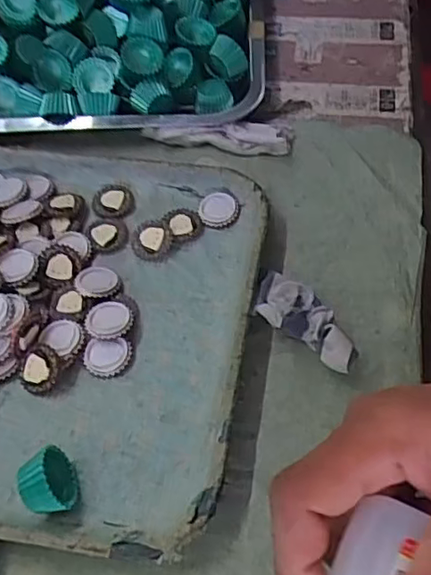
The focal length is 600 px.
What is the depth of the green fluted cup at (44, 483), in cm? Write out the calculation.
Edges: (48, 445), (48, 514)
Real size ≈ 3.5 cm
Apparent size = 514 - 445 = 69 px
Distance = focal length × real size / apparent size = 600 × 3.5 / 69 = 30.4 cm
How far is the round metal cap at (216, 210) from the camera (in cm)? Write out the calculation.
Edges: (197, 210), (239, 210)
Real size ≈ 2.9 cm
Apparent size = 239 - 197 = 42 px
Distance = focal length × real size / apparent size = 600 × 2.9 / 42 = 41.4 cm
